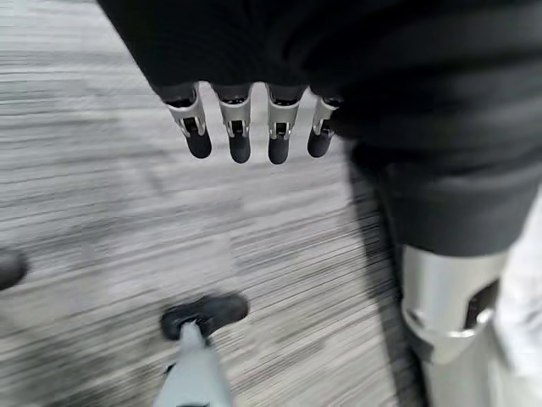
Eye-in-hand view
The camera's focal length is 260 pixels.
farther object (the point at <411, 379> | the point at <362, 216>): point at <411, 379>
farther object (the point at <37, 166> | the point at <483, 231>): point at <37, 166>
farther object (the point at <19, 324> | the point at <218, 347>): point at <218, 347>
